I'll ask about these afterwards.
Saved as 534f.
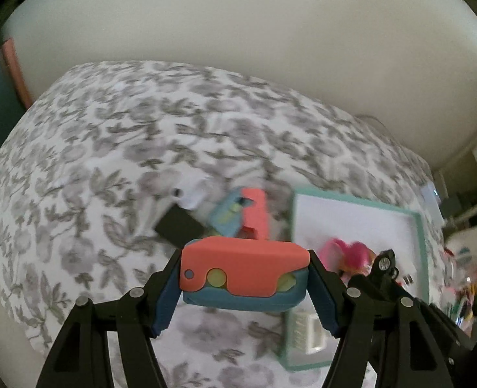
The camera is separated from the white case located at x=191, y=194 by 25.8 cm.
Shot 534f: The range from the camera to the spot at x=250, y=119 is 34.3 cm.
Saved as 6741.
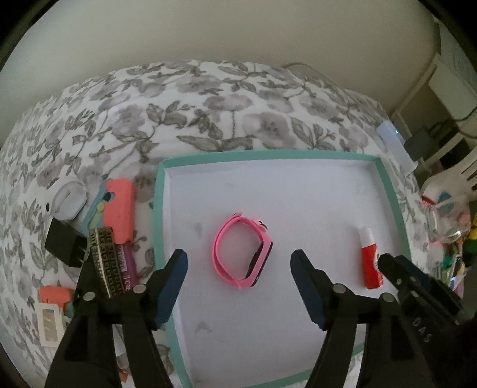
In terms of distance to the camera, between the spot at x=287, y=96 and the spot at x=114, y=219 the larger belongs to the spot at x=287, y=96.
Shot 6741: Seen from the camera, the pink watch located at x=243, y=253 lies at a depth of 16.8 cm.
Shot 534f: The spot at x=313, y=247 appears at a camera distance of 24.7 cm.
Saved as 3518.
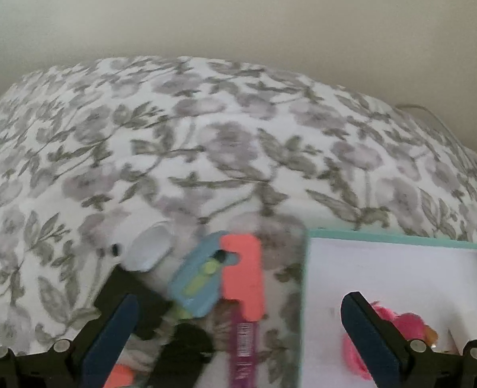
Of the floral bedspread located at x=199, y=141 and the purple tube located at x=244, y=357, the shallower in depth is the purple tube.
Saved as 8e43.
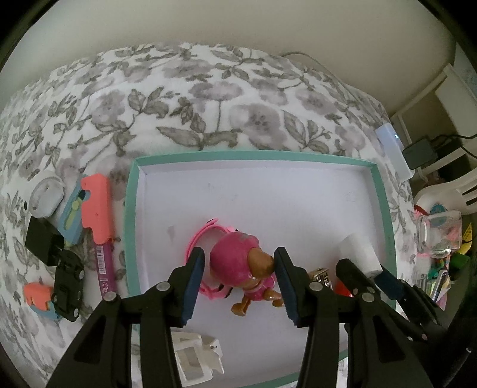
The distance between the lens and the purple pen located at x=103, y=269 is 12.8 cm.
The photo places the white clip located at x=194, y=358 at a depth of 11.0 cm.
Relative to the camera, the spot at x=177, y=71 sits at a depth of 21.1 cm.
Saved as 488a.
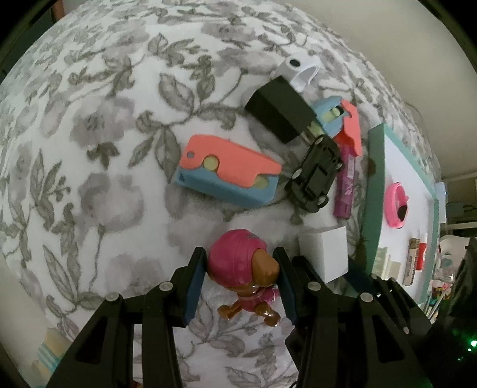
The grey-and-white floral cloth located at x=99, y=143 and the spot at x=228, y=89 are 12.7 cm apart.
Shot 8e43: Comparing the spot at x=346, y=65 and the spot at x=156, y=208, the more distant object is the spot at x=346, y=65.
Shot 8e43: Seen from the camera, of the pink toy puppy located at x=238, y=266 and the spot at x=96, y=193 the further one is the spot at x=96, y=193.
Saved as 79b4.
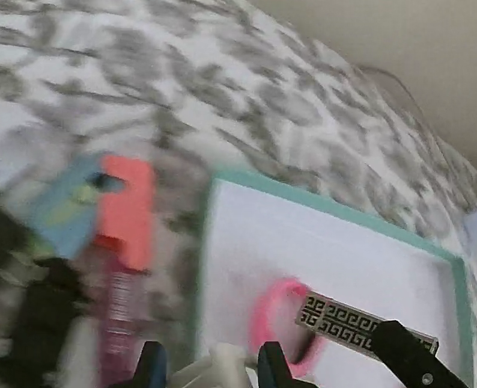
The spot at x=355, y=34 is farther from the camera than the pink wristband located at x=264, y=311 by 24.4 cm.
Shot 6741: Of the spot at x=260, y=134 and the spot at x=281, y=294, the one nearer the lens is the spot at x=281, y=294.
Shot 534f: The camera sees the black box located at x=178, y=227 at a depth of 21.5 cm.
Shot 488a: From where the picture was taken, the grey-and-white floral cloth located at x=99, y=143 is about 11.6 cm away.
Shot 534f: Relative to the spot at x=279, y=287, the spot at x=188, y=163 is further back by 18.7 cm.
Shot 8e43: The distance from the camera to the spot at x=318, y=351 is 4.0 cm.
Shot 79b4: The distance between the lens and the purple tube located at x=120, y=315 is 18.1 cm.
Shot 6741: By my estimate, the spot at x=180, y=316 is 14.2 cm from the camera.
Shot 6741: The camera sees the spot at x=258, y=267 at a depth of 14.5 cm.
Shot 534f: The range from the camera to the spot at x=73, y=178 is 24.8 cm.
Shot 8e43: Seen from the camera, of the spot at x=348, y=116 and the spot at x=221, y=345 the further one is the spot at x=348, y=116.
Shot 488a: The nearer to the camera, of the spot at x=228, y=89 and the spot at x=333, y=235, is the spot at x=333, y=235.
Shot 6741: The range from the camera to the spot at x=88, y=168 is 18.2 cm.
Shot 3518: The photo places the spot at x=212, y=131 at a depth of 28.2 cm.
